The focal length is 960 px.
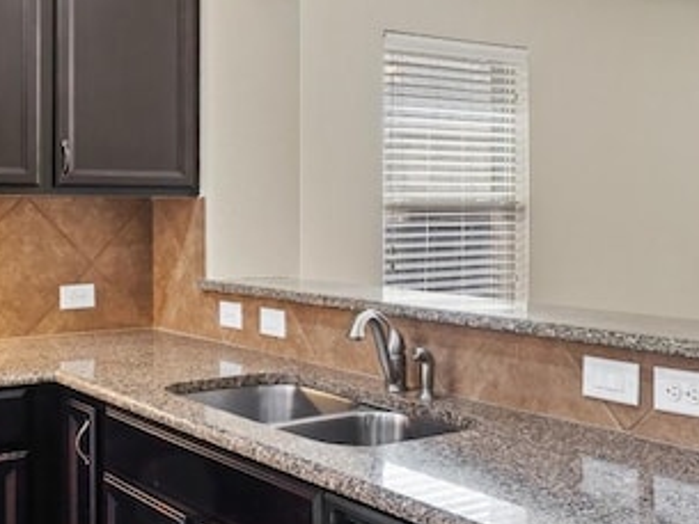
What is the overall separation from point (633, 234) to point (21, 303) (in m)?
3.28

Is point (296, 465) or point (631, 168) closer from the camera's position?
point (296, 465)

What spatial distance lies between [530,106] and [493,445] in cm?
304

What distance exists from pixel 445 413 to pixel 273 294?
876 millimetres

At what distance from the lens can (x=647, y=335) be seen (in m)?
2.00

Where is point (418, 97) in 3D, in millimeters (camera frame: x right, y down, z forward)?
(303, -744, 4340)

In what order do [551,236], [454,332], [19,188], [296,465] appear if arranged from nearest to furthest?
[296,465]
[454,332]
[19,188]
[551,236]

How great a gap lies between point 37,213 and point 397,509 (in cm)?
217

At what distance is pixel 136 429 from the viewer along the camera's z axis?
94.2 inches

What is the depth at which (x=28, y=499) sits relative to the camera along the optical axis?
2714 millimetres

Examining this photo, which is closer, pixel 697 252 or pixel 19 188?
pixel 19 188

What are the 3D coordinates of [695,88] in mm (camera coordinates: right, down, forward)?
(1923, -983, 5588)

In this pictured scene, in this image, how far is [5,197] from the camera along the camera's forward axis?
3250mm

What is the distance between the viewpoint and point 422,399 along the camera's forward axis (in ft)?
7.84

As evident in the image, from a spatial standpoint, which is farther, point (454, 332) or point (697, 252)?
point (697, 252)

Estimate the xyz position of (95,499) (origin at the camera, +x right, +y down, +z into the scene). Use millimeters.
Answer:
(-700, 655, 2606)

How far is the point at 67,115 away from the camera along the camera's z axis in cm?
300

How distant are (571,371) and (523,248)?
8.63 feet

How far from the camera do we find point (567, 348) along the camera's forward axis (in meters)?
2.17

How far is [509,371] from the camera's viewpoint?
90.2 inches

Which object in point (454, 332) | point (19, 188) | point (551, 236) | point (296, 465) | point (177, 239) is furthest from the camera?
point (551, 236)

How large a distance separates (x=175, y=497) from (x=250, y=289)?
950mm

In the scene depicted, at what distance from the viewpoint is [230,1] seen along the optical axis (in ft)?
10.8
